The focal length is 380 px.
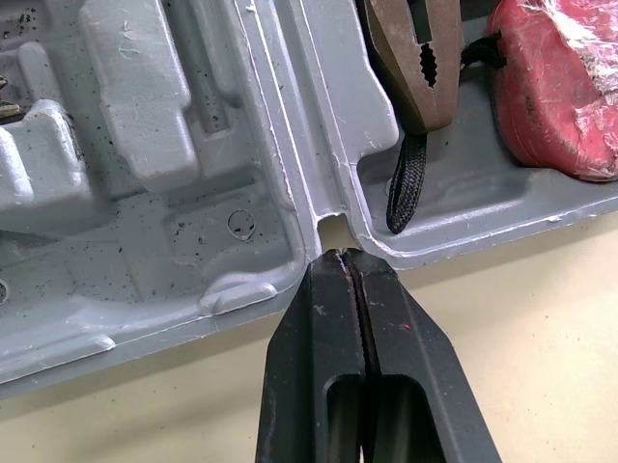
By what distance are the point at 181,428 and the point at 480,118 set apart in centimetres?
13.0

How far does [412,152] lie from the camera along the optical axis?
105mm

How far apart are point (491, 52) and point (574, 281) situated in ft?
0.244

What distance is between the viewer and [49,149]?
0.302 feet

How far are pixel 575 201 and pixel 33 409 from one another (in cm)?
16.4

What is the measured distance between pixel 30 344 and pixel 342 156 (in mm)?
95

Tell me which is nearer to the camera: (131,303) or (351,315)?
(351,315)

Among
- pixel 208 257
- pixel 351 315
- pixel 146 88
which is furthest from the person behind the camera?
pixel 208 257

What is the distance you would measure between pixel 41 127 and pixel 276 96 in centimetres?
5.8

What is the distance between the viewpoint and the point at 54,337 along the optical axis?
0.099m

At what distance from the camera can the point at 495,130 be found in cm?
11.5

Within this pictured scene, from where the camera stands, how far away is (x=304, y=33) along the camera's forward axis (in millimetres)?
93

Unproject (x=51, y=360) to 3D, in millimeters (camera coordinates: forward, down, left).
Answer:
(95, 33, 66)

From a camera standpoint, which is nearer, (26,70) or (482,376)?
(26,70)

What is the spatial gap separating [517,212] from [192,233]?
0.092m

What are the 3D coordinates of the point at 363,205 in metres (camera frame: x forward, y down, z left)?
(0.097, -0.006, -0.013)

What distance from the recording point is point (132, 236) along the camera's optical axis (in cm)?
11.2

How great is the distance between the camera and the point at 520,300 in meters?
0.117

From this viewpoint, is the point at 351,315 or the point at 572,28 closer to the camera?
the point at 351,315

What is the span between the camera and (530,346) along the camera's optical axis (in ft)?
0.388

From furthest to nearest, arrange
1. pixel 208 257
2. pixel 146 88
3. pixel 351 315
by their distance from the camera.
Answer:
1. pixel 208 257
2. pixel 146 88
3. pixel 351 315

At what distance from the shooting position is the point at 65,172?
93mm

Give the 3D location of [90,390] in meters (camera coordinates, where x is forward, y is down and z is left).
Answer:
(0.109, 0.046, 0.064)
